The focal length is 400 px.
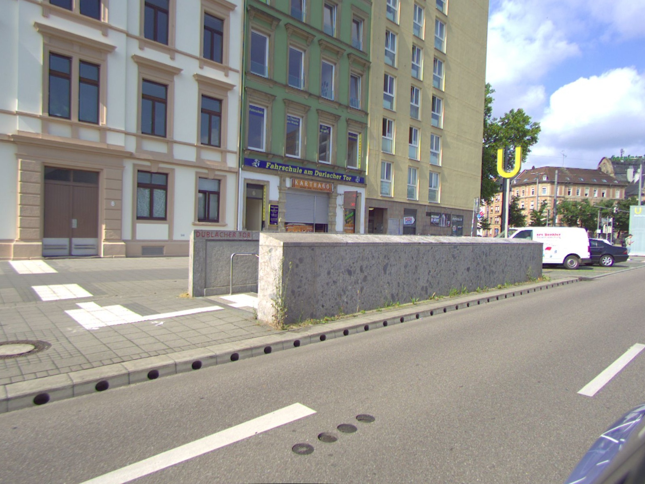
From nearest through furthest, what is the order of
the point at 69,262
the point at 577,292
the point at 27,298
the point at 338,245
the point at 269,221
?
the point at 338,245, the point at 27,298, the point at 577,292, the point at 69,262, the point at 269,221

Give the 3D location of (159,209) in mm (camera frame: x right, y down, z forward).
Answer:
(-6648, -1247, 15779)

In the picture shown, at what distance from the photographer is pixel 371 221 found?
1088 inches

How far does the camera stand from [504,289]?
1086cm

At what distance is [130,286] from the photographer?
9.07 meters

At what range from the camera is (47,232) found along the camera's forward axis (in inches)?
519

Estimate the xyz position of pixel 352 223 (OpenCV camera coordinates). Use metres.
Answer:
(1.79, -1.09, 24.50)

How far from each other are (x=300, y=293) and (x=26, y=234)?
457 inches

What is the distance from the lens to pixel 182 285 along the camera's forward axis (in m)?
7.62

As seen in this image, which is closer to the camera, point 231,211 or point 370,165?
point 231,211

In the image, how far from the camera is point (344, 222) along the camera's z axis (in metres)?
25.2

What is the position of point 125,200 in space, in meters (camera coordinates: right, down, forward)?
(-7.60, -1.54, 14.91)

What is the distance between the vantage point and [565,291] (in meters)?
11.8

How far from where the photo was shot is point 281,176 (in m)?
20.0

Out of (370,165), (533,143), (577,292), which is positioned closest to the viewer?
(577,292)

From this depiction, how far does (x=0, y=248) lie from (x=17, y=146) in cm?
321

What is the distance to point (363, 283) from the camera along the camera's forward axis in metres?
7.37

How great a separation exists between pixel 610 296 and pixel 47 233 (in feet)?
56.1

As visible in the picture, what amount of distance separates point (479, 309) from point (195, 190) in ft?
41.8

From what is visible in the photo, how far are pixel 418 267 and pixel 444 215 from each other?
78.7 feet

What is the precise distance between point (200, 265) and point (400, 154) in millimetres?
21351

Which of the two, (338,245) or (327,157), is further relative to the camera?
(327,157)

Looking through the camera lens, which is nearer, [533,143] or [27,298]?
[27,298]
